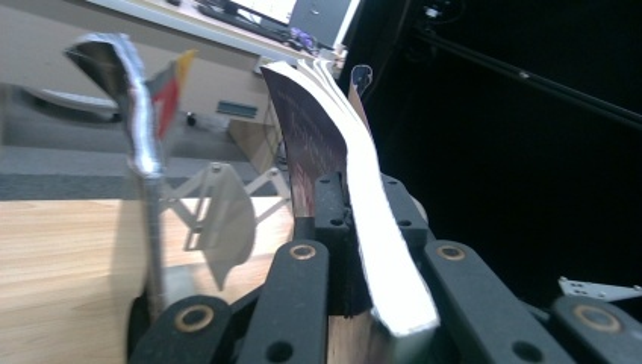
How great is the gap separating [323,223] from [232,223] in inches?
11.96

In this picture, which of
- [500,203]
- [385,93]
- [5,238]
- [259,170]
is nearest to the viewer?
[5,238]

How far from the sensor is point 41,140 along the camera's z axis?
1.51 metres

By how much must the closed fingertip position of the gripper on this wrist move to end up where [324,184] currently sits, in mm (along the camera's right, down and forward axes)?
(-9, -7, -9)

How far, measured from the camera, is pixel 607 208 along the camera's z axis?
39.99 inches

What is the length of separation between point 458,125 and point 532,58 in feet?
1.17

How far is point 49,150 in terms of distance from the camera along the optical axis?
1.48 meters

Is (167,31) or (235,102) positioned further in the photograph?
(235,102)

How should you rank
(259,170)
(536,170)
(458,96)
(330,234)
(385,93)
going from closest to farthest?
(330,234), (536,170), (458,96), (385,93), (259,170)

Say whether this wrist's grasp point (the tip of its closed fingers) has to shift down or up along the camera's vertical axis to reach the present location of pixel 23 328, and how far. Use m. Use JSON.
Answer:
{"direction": "down", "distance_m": 0.126}

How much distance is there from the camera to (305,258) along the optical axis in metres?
0.07

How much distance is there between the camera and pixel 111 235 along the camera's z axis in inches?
16.73

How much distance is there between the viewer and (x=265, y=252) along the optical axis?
51.8cm

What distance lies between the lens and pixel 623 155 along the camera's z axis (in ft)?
3.23

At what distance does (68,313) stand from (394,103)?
62.61 inches

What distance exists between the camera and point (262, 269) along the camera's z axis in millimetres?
483

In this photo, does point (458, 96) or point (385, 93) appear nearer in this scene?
point (458, 96)

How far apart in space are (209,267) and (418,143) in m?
1.37

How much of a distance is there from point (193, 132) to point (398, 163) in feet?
4.51

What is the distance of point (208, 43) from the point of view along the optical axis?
144.4 cm

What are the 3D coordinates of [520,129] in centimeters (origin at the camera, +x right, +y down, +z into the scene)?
(73.6, -19.5, 121.1)

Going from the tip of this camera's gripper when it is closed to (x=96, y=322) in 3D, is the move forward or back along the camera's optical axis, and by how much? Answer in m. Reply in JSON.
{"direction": "forward", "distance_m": 0.215}

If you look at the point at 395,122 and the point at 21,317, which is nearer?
the point at 21,317

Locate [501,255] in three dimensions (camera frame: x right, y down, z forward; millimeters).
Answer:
(691, 281, 1252)

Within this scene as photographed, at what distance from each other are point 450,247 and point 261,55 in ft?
5.54

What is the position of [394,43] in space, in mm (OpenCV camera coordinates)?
(342, -652, 1539)

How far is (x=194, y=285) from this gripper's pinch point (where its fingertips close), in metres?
0.36
